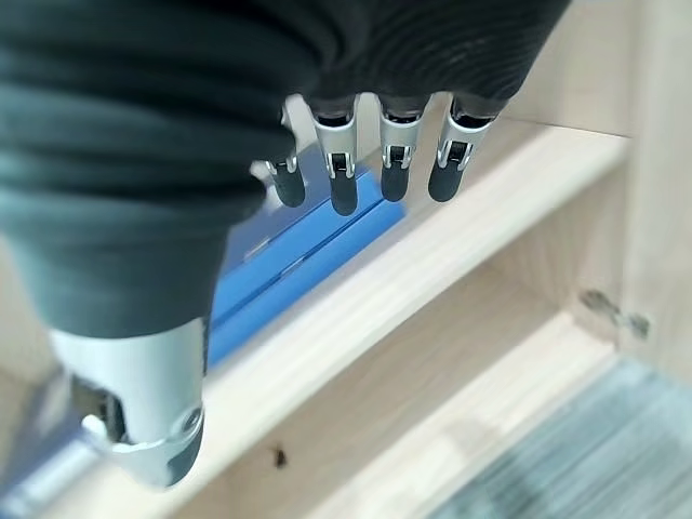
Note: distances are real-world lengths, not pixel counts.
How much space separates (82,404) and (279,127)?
0.068 m

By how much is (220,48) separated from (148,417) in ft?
0.229

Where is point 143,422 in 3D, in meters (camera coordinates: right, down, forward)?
(-0.039, 0.031, 0.072)

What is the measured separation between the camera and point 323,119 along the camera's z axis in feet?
0.403

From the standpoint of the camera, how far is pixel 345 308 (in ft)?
1.246

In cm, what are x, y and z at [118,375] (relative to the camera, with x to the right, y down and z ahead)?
(-4.0, 1.9, 6.5)

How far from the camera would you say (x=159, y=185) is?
4.9 cm

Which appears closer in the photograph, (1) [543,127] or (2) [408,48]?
(2) [408,48]

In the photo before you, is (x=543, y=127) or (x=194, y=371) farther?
(x=543, y=127)

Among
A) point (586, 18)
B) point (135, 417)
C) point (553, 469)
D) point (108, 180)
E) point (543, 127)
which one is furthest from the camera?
point (553, 469)

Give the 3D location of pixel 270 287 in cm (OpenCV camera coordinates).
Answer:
(-6.7, 1.3, 39.3)

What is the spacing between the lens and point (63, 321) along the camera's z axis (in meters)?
0.058

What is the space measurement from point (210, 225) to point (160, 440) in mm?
53

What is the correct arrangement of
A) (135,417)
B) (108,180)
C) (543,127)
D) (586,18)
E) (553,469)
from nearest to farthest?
(108,180), (135,417), (586,18), (543,127), (553,469)

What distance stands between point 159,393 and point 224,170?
0.154ft

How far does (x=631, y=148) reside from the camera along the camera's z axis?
1.116 feet

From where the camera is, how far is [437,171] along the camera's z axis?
0.158 metres

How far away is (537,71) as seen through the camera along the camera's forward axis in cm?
37.0

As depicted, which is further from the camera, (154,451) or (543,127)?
(543,127)

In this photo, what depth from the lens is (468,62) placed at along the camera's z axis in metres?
0.072

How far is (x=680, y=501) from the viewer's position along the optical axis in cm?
46.1

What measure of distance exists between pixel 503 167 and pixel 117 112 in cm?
46.1
